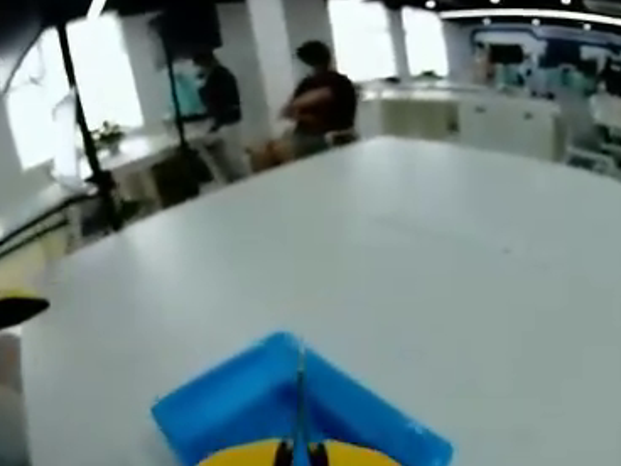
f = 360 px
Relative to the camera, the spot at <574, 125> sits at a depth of 1.40 m.
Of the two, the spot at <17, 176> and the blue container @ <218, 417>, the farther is the spot at <17, 176>.
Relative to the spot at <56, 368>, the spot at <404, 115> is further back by 2.64 m.
